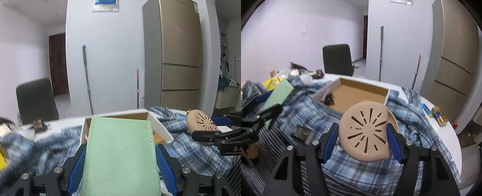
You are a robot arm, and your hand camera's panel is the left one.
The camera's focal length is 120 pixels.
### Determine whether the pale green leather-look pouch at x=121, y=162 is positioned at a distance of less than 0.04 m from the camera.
no

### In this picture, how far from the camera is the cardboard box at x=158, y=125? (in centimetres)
around 36.9 cm

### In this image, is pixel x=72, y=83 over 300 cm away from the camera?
no

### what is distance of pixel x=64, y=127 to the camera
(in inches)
around 17.5 in

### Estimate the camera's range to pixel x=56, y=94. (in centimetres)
around 383.6 cm

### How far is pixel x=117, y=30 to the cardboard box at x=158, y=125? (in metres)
around 1.325 m

